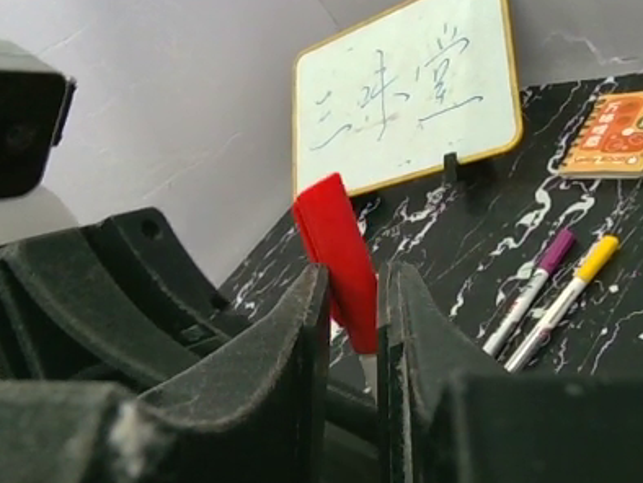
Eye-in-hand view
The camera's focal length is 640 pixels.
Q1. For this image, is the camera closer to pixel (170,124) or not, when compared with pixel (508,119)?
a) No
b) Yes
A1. a)

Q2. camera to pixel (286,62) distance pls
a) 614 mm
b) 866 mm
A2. b)

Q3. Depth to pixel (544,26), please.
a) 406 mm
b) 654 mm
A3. b)

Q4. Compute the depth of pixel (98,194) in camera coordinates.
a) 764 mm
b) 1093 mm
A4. a)

